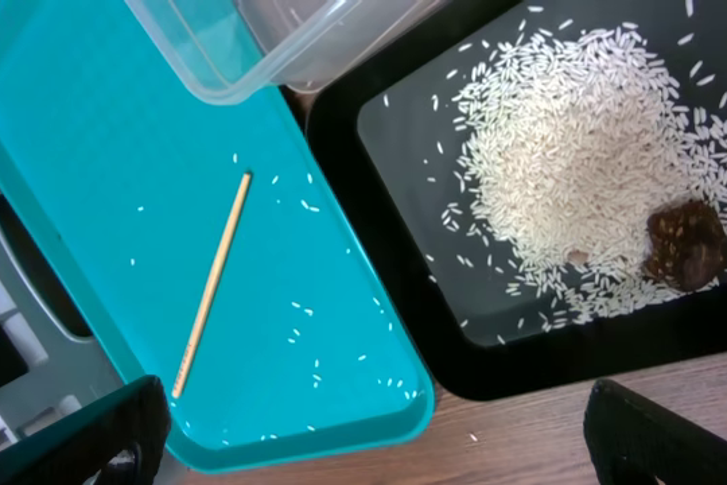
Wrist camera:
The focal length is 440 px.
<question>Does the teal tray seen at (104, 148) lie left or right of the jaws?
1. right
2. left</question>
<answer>2.</answer>
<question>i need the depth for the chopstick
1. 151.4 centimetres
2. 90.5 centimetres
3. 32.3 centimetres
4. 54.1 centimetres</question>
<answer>3.</answer>
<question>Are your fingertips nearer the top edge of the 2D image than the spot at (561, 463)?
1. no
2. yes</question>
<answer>2.</answer>
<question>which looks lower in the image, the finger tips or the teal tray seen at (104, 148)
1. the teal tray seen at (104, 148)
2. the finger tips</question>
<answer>2.</answer>
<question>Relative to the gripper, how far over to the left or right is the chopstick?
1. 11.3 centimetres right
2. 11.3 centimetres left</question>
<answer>2.</answer>
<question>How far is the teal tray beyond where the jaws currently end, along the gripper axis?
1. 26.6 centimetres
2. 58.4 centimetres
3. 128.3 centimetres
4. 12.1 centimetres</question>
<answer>1.</answer>
